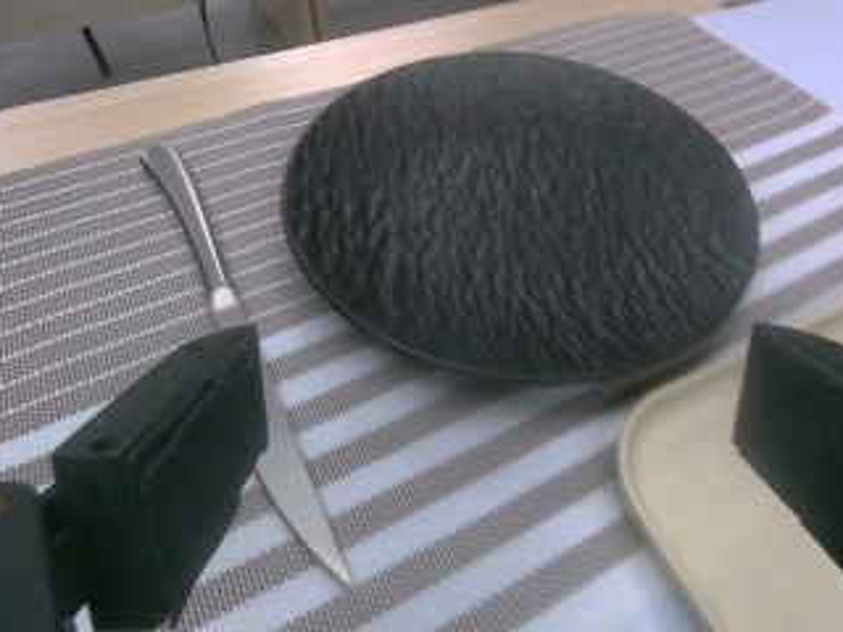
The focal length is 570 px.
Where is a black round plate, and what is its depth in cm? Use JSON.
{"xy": [520, 209], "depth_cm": 26.2}
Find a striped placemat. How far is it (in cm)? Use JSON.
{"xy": [56, 288], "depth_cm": 24.0}
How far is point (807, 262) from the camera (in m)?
0.262
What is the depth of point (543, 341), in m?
0.212
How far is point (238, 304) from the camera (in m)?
0.235
